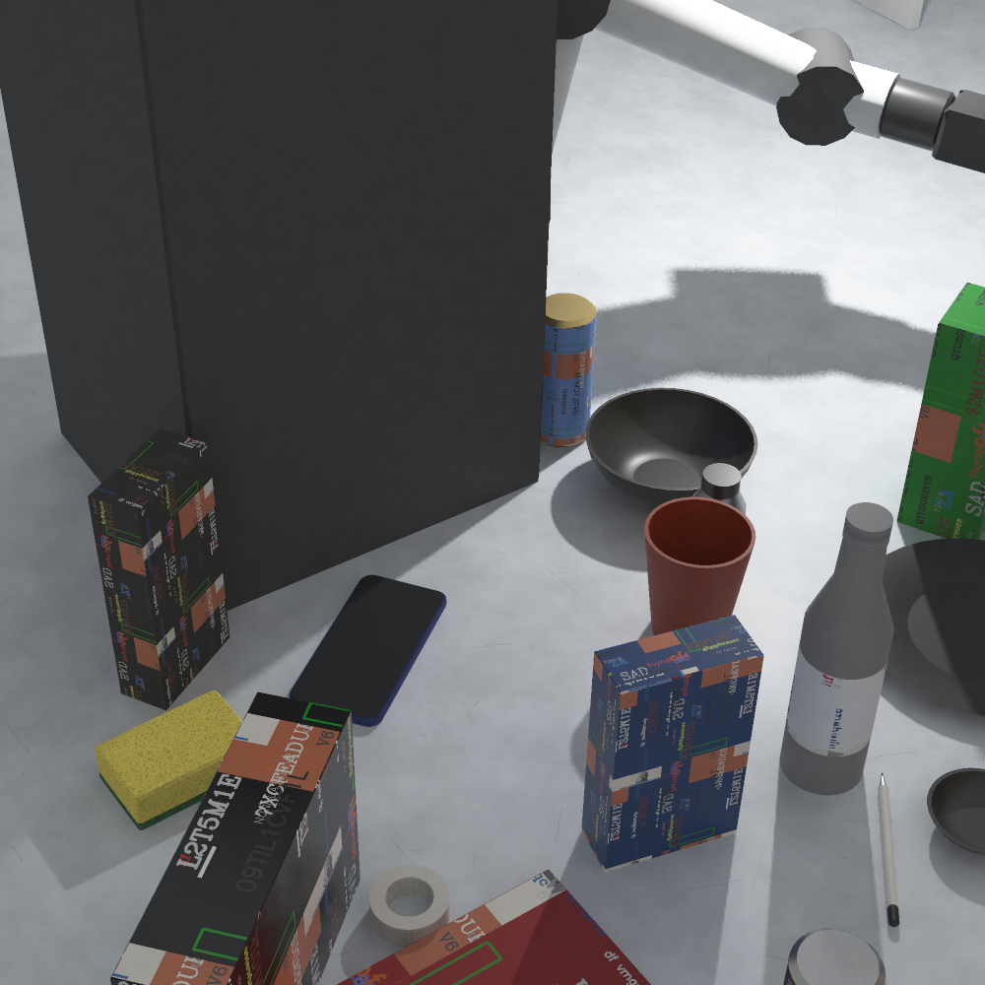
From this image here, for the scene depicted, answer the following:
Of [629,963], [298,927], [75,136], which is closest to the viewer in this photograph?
[298,927]

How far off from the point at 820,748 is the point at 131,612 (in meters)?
0.495

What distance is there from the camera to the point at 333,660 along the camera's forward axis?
1301 mm

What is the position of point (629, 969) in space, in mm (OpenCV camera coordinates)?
(87, 302, 1081)

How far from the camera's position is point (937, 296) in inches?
68.49

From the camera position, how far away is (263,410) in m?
1.265

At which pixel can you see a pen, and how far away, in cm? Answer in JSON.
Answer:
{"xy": [887, 854], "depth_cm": 116.2}

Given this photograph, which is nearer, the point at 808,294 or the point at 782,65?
the point at 782,65

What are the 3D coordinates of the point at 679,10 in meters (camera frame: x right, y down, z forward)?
(0.158, -0.409, 1.446)

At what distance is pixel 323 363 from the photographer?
127.5cm

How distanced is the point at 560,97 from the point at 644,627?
1.522ft

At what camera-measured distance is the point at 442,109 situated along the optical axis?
3.977 ft

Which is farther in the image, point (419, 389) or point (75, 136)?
point (419, 389)

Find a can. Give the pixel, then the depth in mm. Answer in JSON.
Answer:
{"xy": [567, 368], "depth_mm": 1473}

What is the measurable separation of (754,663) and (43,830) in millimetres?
501

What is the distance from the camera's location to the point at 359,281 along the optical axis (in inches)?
49.29

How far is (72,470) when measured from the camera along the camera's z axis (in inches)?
58.81

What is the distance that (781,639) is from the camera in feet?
4.390

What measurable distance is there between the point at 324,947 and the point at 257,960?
0.150 meters
